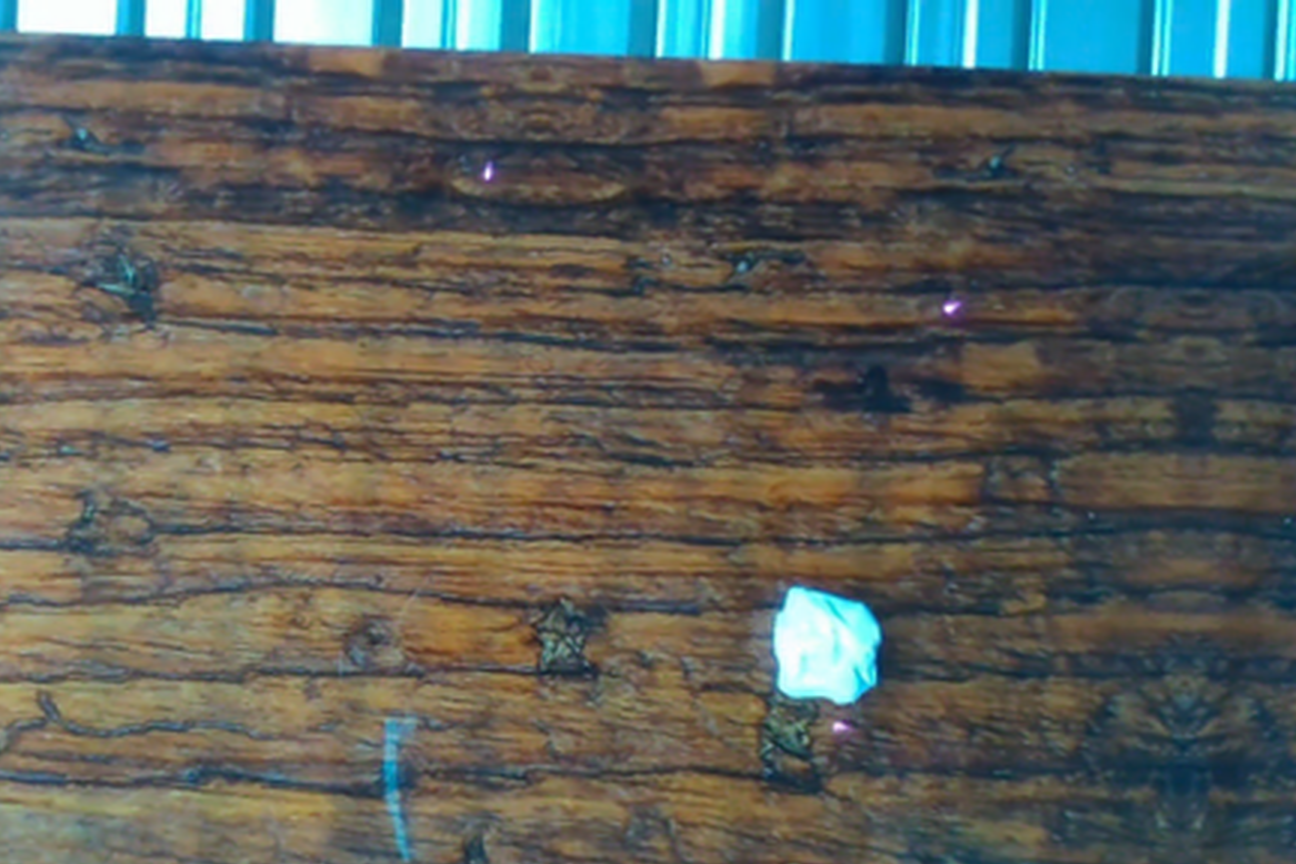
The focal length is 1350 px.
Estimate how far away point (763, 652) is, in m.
0.427
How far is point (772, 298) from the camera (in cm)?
42.7
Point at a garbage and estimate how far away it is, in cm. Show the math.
Location: (823, 649)
Endpoints: (821, 699), (829, 591)
Size in pixels = √((829 − 821)² + (699 − 591)²) = 108 px
Physical size ≈ 3.4 cm
Depth = focal length × physical size / size in pixels = 1350 × 3.4 / 108 = 42.5 cm
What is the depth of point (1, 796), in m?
0.425
